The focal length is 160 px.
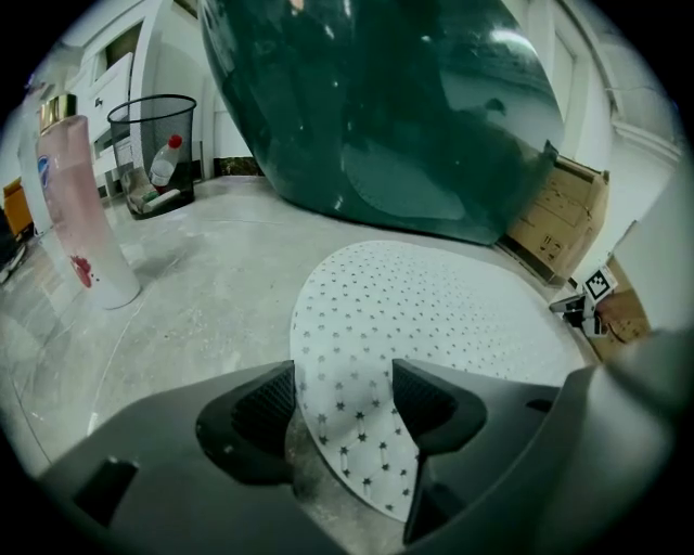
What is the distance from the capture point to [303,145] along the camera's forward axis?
231mm

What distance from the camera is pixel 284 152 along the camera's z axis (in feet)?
0.815

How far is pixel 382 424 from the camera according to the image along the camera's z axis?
0.079 meters

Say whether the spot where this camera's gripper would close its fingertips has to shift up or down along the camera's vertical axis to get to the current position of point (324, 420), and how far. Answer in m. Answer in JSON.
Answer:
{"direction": "down", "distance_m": 0.028}

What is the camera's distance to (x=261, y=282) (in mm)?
146

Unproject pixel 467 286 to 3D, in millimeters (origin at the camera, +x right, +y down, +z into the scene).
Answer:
(202, 13, 234)

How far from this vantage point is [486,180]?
27.0 cm

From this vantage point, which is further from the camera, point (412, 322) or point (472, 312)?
point (472, 312)

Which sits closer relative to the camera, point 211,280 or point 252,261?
point 211,280

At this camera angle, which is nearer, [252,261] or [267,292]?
[267,292]

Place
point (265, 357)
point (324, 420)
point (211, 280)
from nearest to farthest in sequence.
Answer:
1. point (324, 420)
2. point (265, 357)
3. point (211, 280)

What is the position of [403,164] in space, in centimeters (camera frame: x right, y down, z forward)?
(9.7, -19.4, 23.4)

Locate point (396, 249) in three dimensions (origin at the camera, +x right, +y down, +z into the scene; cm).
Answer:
(8.6, -5.0, 27.0)

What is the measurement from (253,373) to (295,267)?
11.8 centimetres

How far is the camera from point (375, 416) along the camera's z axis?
82mm

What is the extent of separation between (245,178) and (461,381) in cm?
78.4

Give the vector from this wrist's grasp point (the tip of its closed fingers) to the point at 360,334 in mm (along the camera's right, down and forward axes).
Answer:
(4, -8, 19)

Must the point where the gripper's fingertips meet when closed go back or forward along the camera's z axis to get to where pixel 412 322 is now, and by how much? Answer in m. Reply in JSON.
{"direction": "forward", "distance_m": 0.042}

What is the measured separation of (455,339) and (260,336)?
18.0 centimetres

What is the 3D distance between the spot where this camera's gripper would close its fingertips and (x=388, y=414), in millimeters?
46

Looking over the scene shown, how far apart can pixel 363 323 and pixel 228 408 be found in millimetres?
112

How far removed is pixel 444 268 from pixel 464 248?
219 mm

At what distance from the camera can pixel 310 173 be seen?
0.271 m

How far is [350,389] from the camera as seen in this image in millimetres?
93

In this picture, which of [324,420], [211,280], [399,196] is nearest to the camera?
[324,420]

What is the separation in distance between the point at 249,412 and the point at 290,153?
1.163 feet

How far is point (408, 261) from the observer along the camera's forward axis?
246 mm
